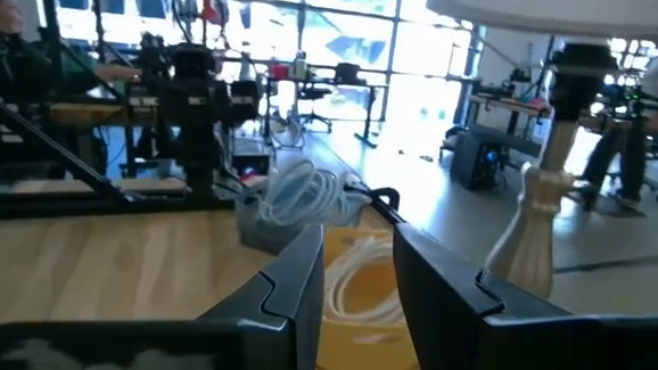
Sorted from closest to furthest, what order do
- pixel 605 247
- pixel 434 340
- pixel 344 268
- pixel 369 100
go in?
pixel 434 340
pixel 344 268
pixel 605 247
pixel 369 100

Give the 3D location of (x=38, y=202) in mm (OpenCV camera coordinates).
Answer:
(-515, 30, 655)

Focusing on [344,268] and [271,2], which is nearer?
[344,268]

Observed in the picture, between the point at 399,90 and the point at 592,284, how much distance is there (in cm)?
313.0

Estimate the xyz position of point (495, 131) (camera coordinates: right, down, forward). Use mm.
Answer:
(1607, -516, 3540)

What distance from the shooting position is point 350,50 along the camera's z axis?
447.8 centimetres

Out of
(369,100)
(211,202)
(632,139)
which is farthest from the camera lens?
(369,100)

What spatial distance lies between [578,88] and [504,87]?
13.498ft

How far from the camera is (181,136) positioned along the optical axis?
665 millimetres

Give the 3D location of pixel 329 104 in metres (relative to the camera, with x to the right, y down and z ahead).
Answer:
(0.007, -0.996, 4.566)

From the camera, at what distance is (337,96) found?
456.0 cm

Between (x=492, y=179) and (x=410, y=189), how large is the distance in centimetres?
83.7

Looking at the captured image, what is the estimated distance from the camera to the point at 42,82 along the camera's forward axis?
57.66 inches

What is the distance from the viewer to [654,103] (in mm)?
3232

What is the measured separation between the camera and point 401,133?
4.702m

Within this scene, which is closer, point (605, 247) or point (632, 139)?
point (605, 247)

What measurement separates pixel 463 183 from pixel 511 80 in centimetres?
128.4

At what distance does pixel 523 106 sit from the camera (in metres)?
3.276

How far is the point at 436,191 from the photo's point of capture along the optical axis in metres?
3.386

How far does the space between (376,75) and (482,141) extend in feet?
5.783

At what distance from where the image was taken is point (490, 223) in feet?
9.241

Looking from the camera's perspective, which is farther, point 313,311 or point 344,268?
point 344,268

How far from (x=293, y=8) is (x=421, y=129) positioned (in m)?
2.115
